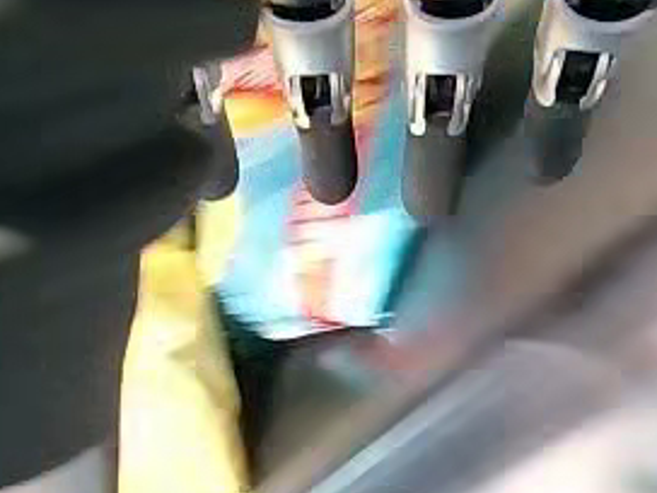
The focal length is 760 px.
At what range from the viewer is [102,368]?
0.07 meters

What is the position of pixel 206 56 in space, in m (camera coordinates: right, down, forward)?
(-0.009, -0.014, 0.062)

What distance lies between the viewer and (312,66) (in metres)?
0.17

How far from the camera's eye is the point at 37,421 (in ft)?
0.22

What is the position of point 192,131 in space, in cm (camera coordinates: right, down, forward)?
(-1.1, -0.9, 6.6)

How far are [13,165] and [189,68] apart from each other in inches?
0.62

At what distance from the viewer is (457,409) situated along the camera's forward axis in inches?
8.19

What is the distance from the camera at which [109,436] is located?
0.08 metres

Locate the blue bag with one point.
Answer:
(305, 247)

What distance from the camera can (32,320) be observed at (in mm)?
60

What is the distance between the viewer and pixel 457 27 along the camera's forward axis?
0.16 meters

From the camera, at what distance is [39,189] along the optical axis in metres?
0.06
